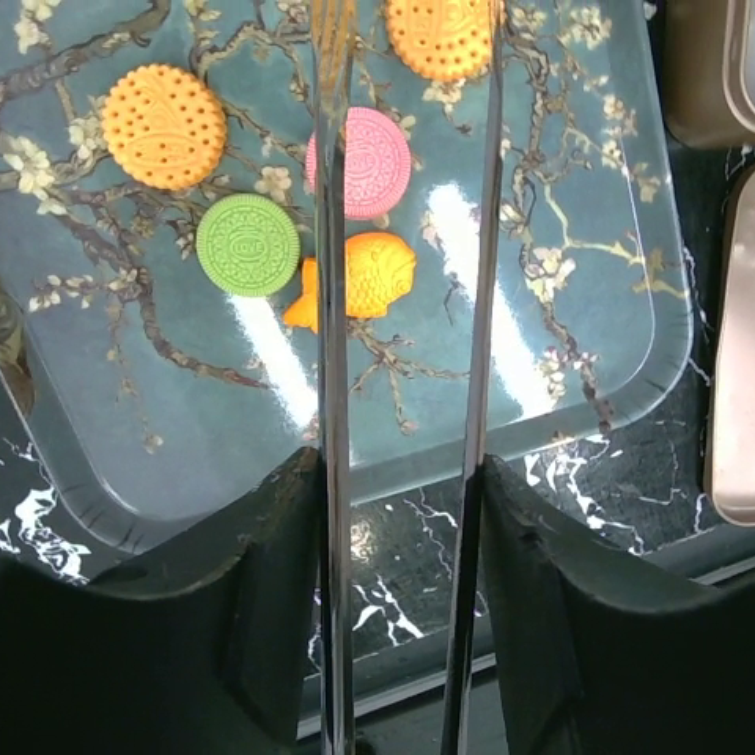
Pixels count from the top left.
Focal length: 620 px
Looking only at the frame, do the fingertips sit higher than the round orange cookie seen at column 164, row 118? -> no
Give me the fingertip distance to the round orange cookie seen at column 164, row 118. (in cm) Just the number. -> 18.6
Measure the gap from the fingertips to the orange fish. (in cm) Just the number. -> 13.1
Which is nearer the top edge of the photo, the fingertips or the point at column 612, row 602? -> the fingertips
